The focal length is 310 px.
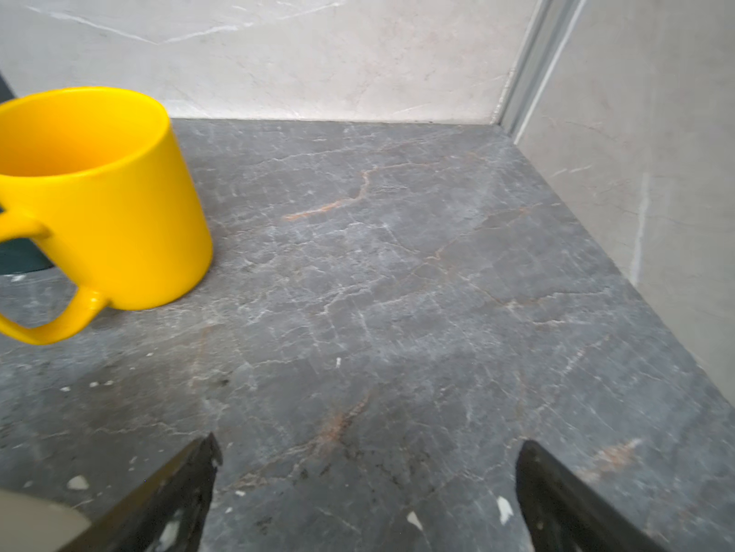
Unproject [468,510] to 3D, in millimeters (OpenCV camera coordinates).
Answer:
(51, 112, 158)

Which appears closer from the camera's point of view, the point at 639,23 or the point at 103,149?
the point at 103,149

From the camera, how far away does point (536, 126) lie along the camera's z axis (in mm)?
433

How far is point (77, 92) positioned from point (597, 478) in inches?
13.68

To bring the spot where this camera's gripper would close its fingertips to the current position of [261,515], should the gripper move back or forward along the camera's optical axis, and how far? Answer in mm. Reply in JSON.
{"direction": "forward", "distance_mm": 52}

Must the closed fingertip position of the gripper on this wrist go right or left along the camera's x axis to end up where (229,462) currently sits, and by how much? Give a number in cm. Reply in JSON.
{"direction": "left", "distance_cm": 6.9}

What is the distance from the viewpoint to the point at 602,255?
289mm

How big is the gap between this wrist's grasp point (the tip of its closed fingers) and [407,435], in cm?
9.1

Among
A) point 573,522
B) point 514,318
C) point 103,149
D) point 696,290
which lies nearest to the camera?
point 573,522

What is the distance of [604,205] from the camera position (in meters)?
0.351

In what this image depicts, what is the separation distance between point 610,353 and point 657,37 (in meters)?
0.286

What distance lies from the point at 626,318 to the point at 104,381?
36.2cm

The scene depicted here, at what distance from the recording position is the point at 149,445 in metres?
0.159

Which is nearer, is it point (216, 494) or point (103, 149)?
point (216, 494)

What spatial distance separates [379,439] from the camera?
173mm

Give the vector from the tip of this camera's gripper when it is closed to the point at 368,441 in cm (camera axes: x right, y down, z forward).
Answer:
(0.2, 3.5, 7.7)

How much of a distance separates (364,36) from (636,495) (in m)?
0.447

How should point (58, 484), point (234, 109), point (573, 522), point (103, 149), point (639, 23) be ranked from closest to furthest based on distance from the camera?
point (573, 522)
point (58, 484)
point (103, 149)
point (639, 23)
point (234, 109)

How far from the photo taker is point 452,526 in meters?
0.153

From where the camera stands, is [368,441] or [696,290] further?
[696,290]

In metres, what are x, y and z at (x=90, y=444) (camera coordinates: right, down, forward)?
(-0.141, 0.080, 0.156)

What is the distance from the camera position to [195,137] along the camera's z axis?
33.0 cm

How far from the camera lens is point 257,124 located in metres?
0.358

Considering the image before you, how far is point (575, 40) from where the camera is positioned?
1.208 ft

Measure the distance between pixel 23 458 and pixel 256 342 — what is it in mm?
116

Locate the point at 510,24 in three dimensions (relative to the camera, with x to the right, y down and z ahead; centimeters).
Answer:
(17.6, -29.1, 38.3)

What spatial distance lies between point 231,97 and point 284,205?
19.7cm
